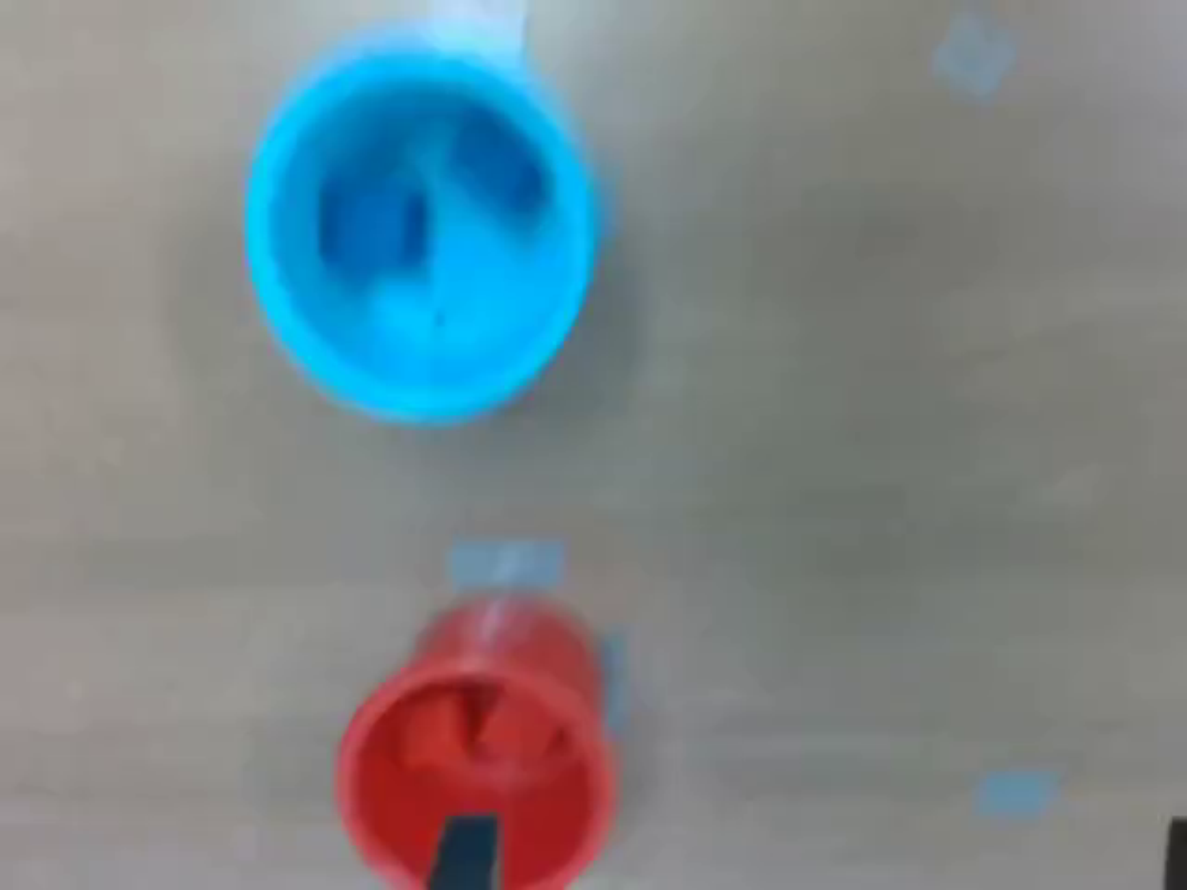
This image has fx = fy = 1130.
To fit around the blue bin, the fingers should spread 9.9 cm.
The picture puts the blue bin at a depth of 38.4 cm.
